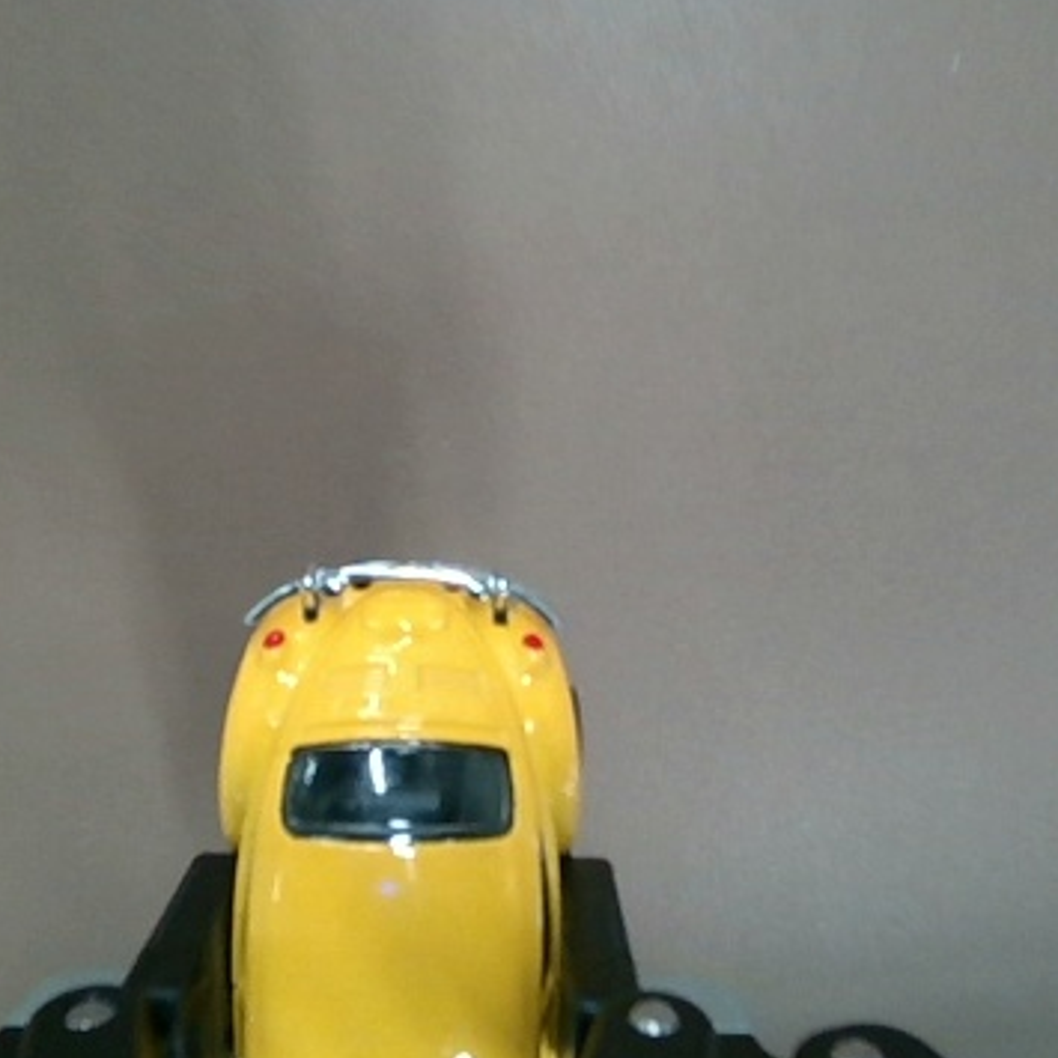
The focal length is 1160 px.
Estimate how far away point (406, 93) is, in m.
0.222
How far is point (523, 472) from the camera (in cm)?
23.0
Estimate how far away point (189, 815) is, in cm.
23.8
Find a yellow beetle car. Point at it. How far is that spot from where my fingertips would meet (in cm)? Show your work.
Where the fingertips would meet: pixel (408, 925), depth ≈ 16.4 cm
Yellow beetle car: pixel (400, 755), depth ≈ 13.6 cm
Forward = object depth - fingertip depth = 13.6 - 16.4 = -2.8 cm
Right of the fingertips ≈ 0.1 cm
Down from the fingertips ≈ -3.0 cm
Distance = √(forward² + right² + down²) = √((-2.8)² + 0.1² + (-3.0)²) = 4.1 cm
